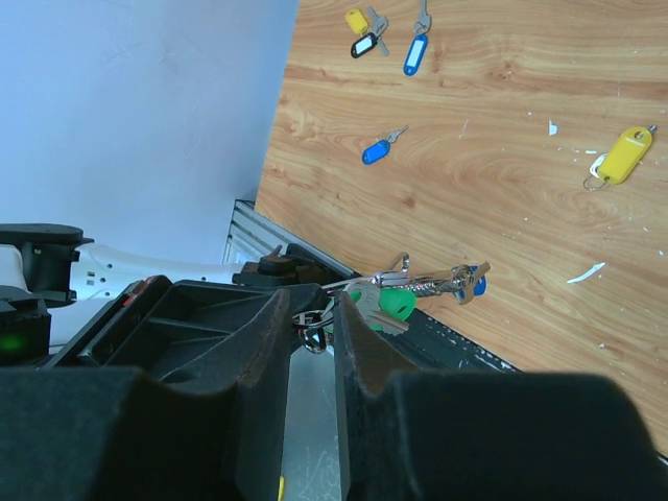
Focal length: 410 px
- Hit the yellow tag at <634, 141> sideways toward the farthest side edge of the frame. Which way is that, left or right? Return JSON.
- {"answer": "left"}
- Does nudging the yellow tag at <634, 141> on its left side, as the camera sees it, move it closer or farther, relative to the blue-tagged key at <377, 151>? Return JSON.
- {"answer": "farther"}
- With two side-by-side cameras at this spot, which would have the bigger pixel offset between views: the yellow tag at <634, 141> or the blue-tagged key at <377, 151>? Return JSON.
- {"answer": "the yellow tag"}
- A robot must reject the incorrect claim about distance to the camera. Which does it reject: the yellow tag at <634, 141> is nearer or the blue-tagged key at <377, 151> is nearer? Return JSON.
- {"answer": "the blue-tagged key is nearer"}
